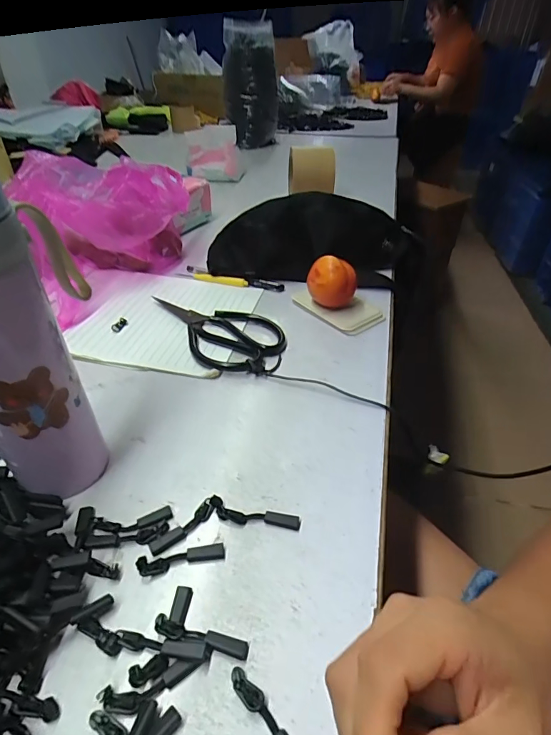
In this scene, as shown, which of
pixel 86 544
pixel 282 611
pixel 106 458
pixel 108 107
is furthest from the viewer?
pixel 108 107

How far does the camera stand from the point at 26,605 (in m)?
0.23

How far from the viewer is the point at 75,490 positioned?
30.3 cm

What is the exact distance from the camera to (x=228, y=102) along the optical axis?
1.12m

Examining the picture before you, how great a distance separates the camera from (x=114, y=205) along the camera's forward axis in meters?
0.49

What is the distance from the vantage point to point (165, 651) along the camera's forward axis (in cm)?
22.1

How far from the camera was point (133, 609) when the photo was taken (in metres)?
0.24

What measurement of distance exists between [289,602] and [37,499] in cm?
18.7

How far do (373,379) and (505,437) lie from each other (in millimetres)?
1543

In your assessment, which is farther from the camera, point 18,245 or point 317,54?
point 317,54

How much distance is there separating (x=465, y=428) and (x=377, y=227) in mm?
1542

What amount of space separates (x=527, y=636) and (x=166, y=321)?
42.2 centimetres

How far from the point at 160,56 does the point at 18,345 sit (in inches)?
74.25

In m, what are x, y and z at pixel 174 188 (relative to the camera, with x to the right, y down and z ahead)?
(-0.137, -0.242, 0.557)

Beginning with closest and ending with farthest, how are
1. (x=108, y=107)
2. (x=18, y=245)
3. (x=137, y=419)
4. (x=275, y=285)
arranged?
(x=18, y=245) → (x=137, y=419) → (x=275, y=285) → (x=108, y=107)

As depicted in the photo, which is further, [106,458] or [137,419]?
[137,419]

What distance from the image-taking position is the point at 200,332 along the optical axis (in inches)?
17.84

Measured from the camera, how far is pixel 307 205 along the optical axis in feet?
1.81

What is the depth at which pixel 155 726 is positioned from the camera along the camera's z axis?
19.9 cm

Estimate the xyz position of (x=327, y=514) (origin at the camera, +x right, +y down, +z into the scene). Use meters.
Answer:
(0.038, 0.105, 0.294)

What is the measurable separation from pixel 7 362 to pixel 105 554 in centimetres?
13.6

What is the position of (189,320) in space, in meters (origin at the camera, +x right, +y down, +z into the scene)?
(-0.098, -0.054, 0.467)

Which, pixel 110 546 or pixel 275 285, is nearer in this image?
pixel 110 546
